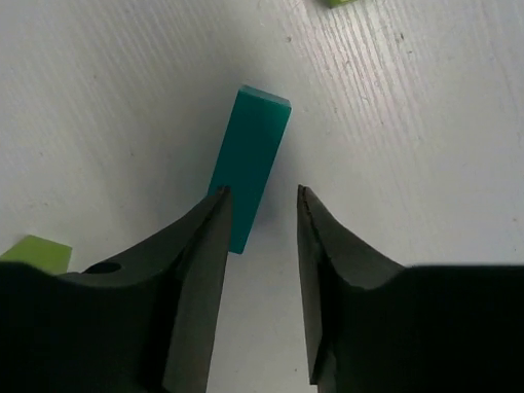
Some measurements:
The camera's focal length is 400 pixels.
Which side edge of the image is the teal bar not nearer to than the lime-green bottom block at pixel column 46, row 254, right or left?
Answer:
left
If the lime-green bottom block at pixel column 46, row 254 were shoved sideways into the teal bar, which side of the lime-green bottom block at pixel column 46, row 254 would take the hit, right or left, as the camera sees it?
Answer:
right
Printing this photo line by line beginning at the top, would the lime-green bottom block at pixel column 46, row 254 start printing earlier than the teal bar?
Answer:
no
